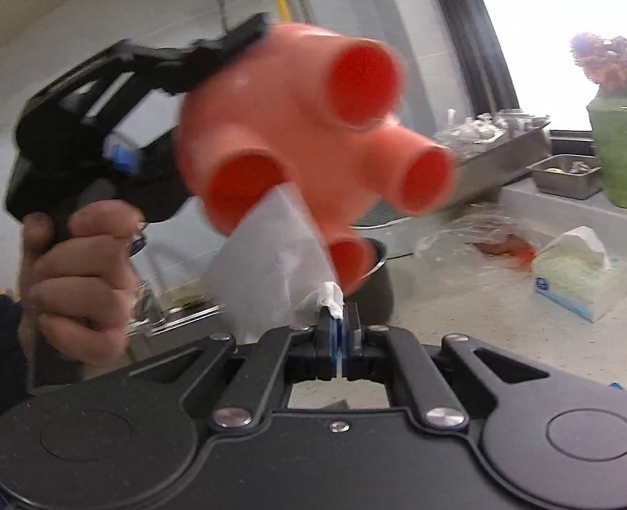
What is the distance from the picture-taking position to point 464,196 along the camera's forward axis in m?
0.634

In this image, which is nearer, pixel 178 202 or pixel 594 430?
pixel 594 430

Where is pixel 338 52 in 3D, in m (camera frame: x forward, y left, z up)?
(0.126, -0.009, 0.079)

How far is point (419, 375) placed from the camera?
0.228 ft

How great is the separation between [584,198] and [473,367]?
21.36 inches

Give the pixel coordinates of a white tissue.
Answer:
(270, 261)

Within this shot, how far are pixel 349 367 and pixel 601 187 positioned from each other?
0.571 metres

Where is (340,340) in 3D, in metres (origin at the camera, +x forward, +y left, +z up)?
(0.105, -0.008, -0.025)

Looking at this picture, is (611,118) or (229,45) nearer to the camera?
(229,45)

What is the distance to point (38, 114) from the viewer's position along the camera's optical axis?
0.410 feet

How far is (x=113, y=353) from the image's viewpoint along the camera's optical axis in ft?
0.553

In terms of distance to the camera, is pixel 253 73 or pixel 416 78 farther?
pixel 416 78

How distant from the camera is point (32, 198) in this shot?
0.500 ft

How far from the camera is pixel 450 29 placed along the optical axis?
2.383 feet

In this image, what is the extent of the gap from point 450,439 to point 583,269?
457mm

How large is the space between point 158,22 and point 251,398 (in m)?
0.971

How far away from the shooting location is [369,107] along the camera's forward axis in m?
0.137

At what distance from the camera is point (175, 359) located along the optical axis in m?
0.076
